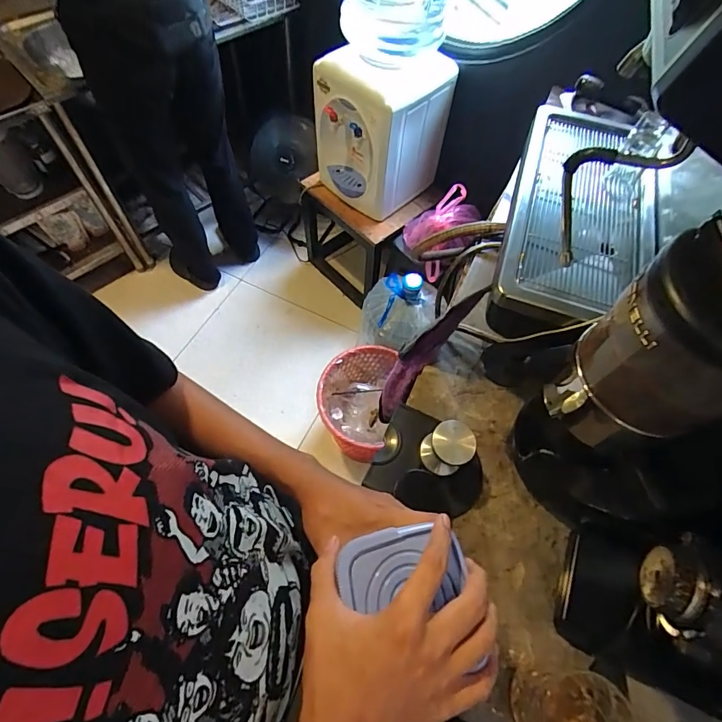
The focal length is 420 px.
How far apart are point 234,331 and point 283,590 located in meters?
1.540

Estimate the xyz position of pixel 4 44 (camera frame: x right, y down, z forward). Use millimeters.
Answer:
(-1044, -927, 1154)

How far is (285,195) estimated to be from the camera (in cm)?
173.9

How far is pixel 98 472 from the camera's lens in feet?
0.644

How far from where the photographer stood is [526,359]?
1.531 feet

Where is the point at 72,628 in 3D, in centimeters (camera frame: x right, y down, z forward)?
(-11.0, 10.1, 17.0)

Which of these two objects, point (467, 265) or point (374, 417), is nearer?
point (467, 265)

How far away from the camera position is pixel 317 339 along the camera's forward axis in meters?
1.769

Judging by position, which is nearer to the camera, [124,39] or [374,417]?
[124,39]

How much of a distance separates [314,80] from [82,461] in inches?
50.18

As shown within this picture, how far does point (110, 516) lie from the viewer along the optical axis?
193 millimetres

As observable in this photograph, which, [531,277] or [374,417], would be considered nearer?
[531,277]

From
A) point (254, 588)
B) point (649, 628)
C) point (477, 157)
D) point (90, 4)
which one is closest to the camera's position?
point (254, 588)

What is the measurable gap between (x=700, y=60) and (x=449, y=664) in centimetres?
42.6

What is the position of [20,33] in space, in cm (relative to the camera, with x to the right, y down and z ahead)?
(-107.2, -103.4, 124.0)

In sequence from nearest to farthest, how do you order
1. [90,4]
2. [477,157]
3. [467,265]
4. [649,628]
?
[649,628] < [467,265] < [90,4] < [477,157]

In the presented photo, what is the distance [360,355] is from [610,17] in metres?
1.059

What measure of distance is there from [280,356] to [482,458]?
4.269ft

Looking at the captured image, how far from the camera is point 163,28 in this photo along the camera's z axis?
92.4 cm

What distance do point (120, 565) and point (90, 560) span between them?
1.5 centimetres

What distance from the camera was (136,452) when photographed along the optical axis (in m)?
0.222

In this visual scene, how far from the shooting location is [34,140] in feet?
4.101

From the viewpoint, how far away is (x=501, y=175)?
1388 millimetres
